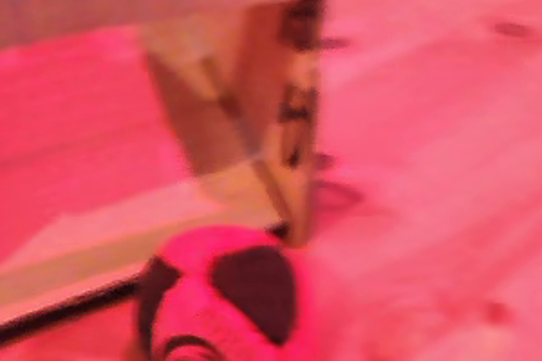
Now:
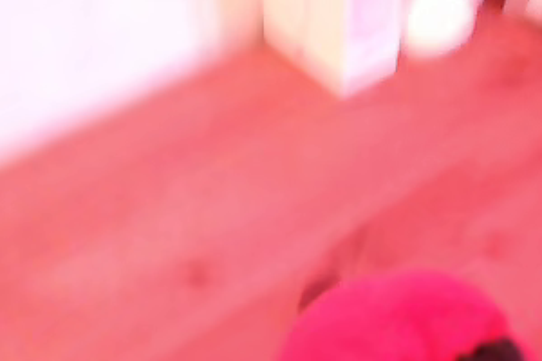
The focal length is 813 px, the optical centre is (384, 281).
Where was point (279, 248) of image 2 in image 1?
out of view
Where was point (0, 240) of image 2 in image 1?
out of view
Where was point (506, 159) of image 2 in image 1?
out of view
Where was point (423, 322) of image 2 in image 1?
moved
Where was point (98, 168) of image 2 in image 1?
out of view
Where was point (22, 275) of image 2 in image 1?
out of view
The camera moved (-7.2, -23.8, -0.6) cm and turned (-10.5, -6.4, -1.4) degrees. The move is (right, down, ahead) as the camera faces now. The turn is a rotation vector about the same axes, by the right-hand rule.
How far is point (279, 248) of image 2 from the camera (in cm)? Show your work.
In image 1: out of view, so can't triangulate
Depth by eye ≈ 43.8 cm
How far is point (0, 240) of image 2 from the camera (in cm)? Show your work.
In image 1: out of view, so can't triangulate
Depth by eye ≈ 43.0 cm
